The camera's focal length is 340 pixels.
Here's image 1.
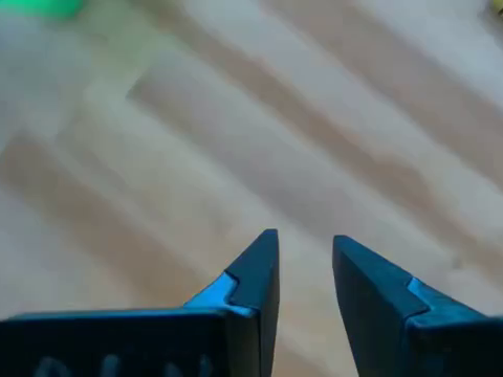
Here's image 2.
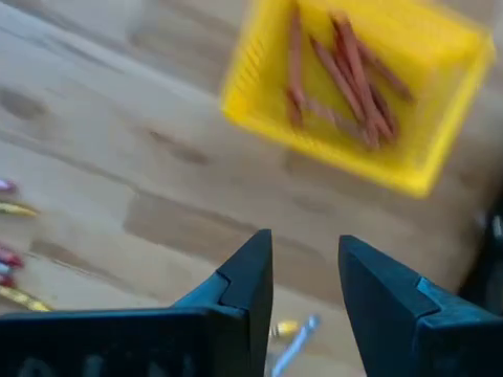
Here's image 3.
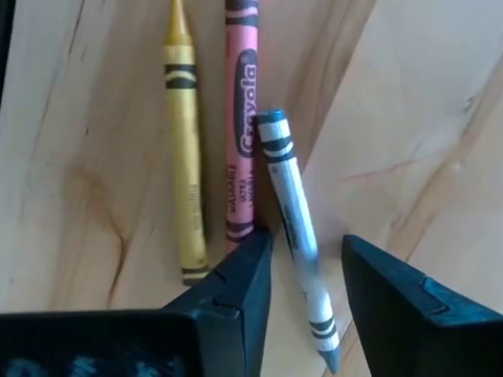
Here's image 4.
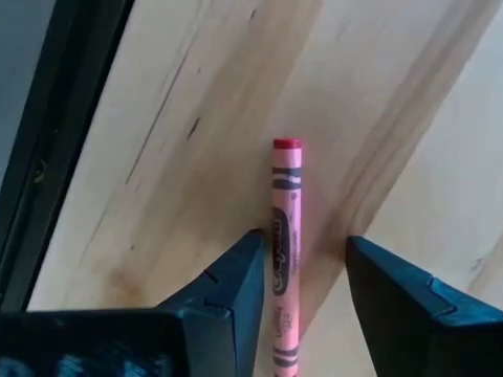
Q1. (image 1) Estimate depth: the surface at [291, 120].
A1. 190 millimeters

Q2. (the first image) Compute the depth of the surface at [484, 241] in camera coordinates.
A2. 179 millimeters

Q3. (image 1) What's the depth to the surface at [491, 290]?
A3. 181 millimeters

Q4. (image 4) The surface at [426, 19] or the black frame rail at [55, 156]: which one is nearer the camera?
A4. the surface at [426, 19]

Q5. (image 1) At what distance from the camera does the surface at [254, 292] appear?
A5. 68 millimeters

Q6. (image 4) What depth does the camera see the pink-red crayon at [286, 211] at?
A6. 102 millimeters

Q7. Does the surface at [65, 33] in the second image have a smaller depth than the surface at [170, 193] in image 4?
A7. no

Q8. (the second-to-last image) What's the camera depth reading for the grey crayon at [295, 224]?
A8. 92 millimeters

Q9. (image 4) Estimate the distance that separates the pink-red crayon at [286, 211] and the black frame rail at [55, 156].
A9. 78 millimeters

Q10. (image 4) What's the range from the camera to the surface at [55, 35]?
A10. 108 millimeters

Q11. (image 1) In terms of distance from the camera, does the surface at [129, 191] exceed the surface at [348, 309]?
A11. yes

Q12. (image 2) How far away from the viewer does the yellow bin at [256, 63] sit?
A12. 240 millimeters

